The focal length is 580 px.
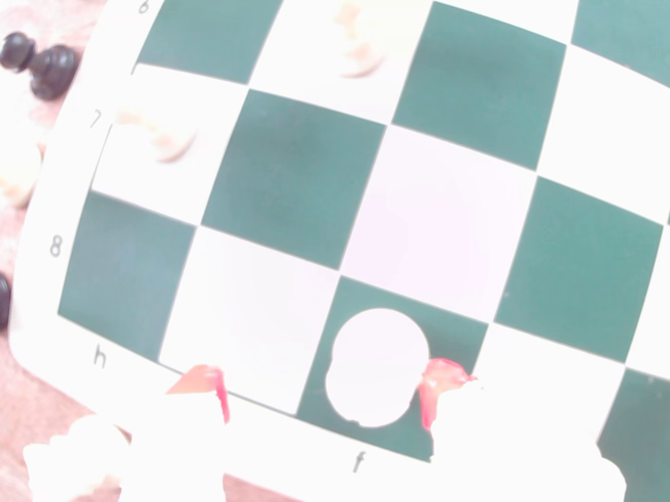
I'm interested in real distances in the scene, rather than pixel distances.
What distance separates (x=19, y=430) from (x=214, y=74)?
128 mm

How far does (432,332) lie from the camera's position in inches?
5.24

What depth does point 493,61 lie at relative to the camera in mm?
131

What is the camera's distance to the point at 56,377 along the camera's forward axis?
14.8 cm

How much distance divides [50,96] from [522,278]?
0.471 feet

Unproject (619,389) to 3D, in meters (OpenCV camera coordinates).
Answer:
(0.071, 0.035, 0.126)

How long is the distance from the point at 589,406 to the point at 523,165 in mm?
63

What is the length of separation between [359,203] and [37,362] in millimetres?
108

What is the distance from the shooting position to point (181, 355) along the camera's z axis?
0.142 metres

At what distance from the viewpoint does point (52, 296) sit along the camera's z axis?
14.8 centimetres

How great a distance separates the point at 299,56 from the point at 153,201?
0.053 m

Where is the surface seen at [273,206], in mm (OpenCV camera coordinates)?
(-15, -11, 138)

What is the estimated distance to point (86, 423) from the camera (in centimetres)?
14.4

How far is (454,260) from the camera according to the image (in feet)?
0.434

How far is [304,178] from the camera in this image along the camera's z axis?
0.450 feet

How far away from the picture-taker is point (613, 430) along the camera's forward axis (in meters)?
0.126

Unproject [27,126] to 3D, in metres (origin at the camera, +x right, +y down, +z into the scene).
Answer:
(-0.098, -0.040, 0.151)

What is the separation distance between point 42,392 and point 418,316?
0.115 metres
